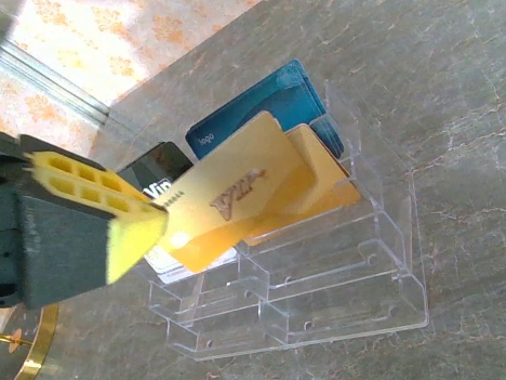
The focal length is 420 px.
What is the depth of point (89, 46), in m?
0.695
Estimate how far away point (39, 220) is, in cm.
16.0
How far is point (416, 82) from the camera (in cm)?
30.5
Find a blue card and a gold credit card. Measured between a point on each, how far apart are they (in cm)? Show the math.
Blue card: pixel (285, 93), depth ~ 21.9 cm
Gold credit card: pixel (255, 174), depth ~ 21.8 cm
Difference in the image plane ~ 4.5 cm
Depth difference = 21.9 - 21.8 = 0.1 cm
Distance = sqrt(difference in the image plane**2 + depth difference**2) = sqrt(4.5**2 + 0.1**2) = 4.5 cm
